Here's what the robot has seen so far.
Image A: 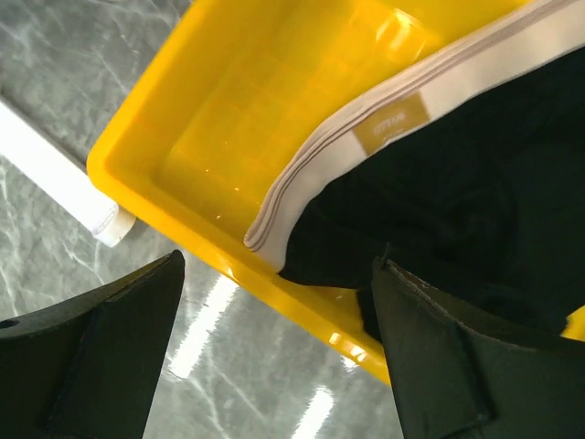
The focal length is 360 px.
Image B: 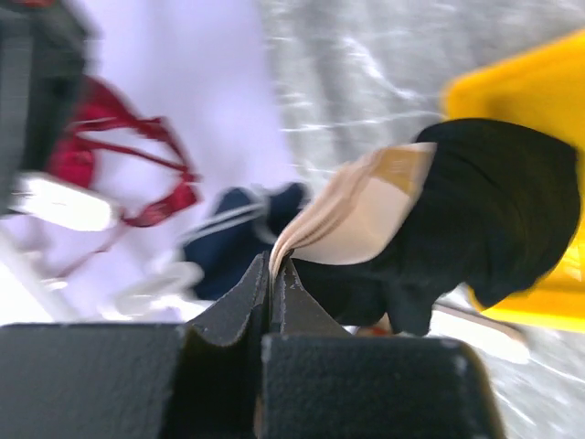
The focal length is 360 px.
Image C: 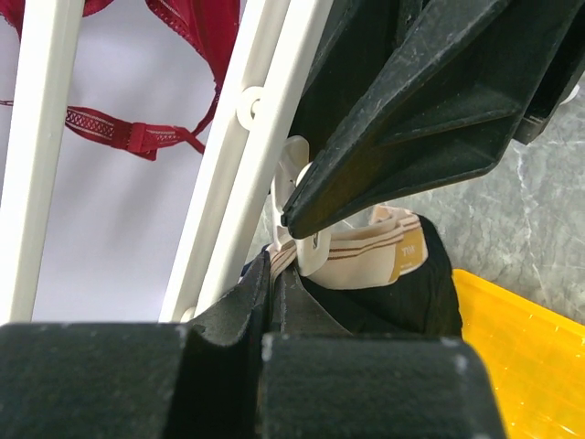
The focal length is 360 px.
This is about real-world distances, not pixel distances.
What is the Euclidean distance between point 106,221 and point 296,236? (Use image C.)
~41.2 centimeters.
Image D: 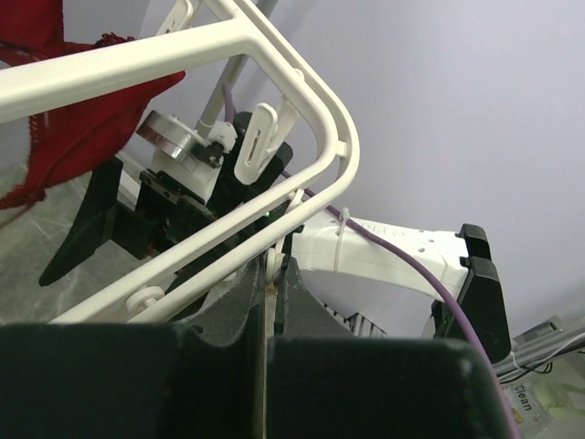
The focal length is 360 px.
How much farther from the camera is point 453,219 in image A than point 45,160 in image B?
8.8 centimeters.
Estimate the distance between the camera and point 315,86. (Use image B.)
~59.9 centimeters.
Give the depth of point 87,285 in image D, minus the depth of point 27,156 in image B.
39.8 centimeters.
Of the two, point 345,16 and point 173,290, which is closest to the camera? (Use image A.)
Point 173,290.
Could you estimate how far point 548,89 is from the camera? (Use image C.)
~11.8 centimeters.
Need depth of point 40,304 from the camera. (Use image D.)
~49.3 centimeters.
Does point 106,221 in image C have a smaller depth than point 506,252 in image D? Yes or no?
Yes.
